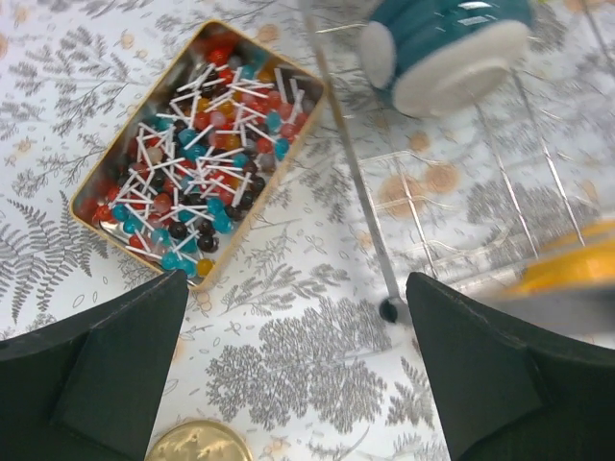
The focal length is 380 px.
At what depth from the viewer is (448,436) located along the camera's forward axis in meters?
0.11

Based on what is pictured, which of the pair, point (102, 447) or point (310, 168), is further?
point (310, 168)

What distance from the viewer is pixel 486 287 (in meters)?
0.33

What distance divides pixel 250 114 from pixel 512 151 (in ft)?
0.80

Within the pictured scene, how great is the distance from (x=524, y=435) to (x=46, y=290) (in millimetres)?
341

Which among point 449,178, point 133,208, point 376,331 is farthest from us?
point 449,178

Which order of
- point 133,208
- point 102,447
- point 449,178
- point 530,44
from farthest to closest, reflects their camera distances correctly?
point 530,44
point 449,178
point 133,208
point 102,447

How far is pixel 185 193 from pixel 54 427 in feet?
0.83

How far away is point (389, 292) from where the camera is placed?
1.019 feet

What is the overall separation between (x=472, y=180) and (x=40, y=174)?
37.9 cm

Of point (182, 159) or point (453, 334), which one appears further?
point (182, 159)

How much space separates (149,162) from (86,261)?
9.9 cm

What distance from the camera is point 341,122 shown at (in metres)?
0.28

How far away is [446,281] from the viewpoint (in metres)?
0.33

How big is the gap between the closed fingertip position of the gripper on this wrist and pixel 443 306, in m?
0.06

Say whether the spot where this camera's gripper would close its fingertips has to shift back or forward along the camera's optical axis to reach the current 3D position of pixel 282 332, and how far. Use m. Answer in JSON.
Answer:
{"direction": "forward", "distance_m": 0.161}

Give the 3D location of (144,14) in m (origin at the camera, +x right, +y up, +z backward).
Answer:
(-0.145, 0.205, -0.348)

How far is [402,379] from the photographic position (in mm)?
310

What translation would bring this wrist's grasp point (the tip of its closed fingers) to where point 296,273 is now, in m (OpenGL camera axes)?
(-0.002, -0.015, -0.169)

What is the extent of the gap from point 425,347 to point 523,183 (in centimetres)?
28.2

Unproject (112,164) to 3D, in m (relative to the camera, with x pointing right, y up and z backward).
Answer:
(-0.145, 0.054, -0.290)

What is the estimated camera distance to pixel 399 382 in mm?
309

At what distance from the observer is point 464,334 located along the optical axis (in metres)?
0.10

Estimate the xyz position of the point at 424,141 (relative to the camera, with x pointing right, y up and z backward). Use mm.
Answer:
(114, 85, -344)

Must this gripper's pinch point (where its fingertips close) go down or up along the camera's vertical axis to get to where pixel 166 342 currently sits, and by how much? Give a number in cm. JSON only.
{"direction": "down", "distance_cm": 1.9}

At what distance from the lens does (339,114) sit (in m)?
0.28
